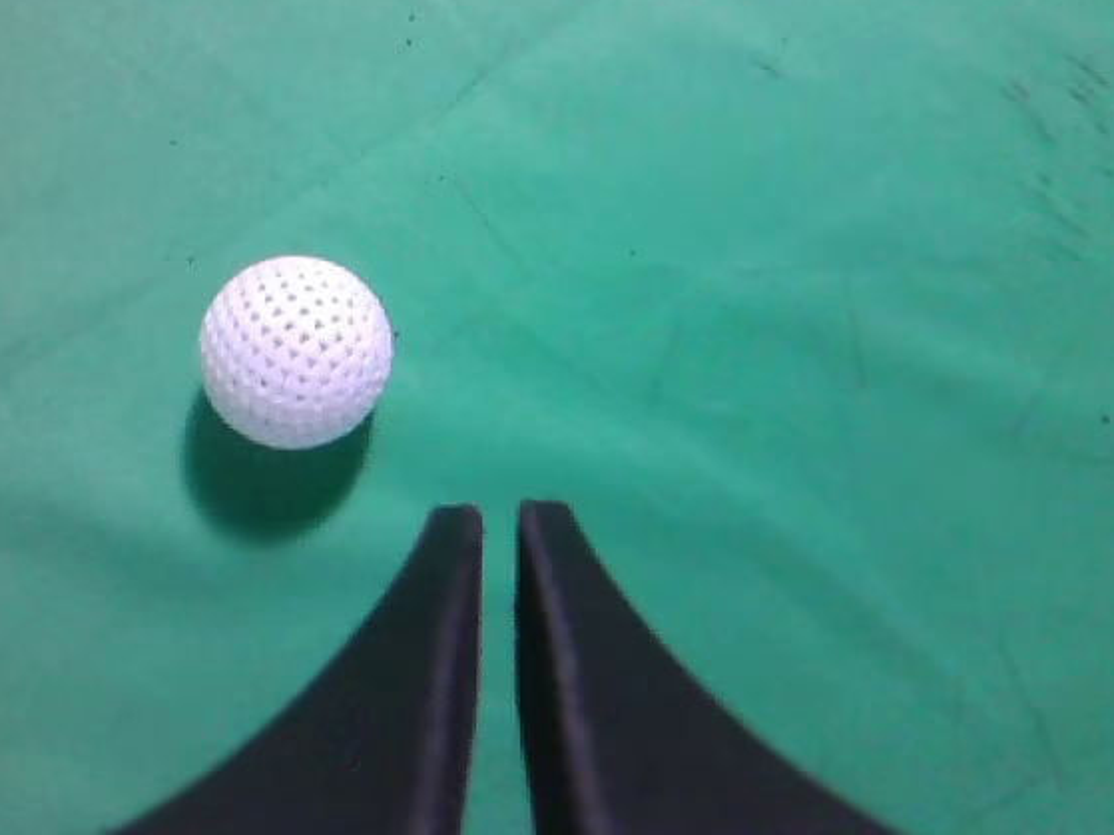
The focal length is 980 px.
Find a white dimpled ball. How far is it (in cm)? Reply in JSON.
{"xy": [295, 331], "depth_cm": 19.1}
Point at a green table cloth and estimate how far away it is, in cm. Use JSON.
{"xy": [720, 182], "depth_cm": 24.3}
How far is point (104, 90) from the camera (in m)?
0.23
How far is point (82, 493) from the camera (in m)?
0.22
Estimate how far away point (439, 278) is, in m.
0.23
